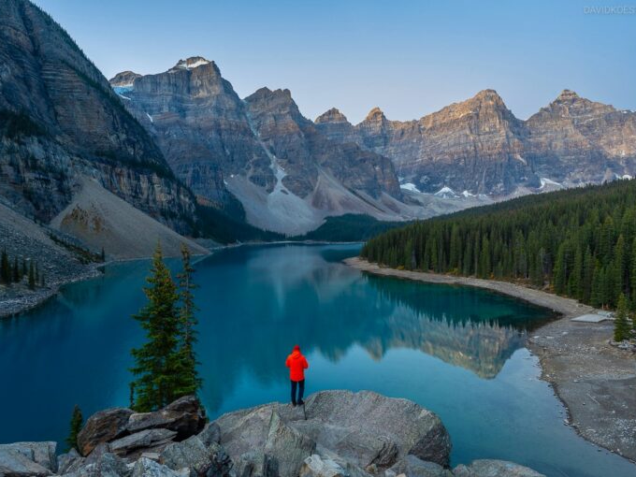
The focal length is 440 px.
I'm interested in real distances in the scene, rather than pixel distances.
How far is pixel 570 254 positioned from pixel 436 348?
123 feet

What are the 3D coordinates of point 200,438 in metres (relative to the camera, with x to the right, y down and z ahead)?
(-3.18, 5.40, 11.99)

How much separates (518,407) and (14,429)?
28219 millimetres

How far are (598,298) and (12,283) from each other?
251 feet

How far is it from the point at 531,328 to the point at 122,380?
3947 centimetres

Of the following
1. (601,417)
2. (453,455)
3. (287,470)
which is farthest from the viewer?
(601,417)

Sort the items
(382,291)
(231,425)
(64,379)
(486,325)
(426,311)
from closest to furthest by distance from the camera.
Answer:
(231,425)
(64,379)
(486,325)
(426,311)
(382,291)

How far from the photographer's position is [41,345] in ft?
135

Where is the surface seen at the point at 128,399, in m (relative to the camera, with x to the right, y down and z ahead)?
(-12.04, 10.26, 28.12)

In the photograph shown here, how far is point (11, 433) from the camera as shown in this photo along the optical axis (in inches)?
909

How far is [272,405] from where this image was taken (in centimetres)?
1556

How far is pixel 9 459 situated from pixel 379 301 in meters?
60.7

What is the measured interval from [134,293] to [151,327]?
54.0 m

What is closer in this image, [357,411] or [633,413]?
[357,411]

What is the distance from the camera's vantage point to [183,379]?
2004 centimetres

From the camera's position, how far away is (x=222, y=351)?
4012 centimetres

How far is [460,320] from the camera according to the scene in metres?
54.0

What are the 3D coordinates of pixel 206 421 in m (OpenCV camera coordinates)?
(-3.72, 6.09, 14.75)

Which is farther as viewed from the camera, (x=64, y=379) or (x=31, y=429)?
(x=64, y=379)

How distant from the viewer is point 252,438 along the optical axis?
12.6 metres

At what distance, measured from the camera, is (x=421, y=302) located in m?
67.4

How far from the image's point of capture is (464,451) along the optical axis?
2094cm
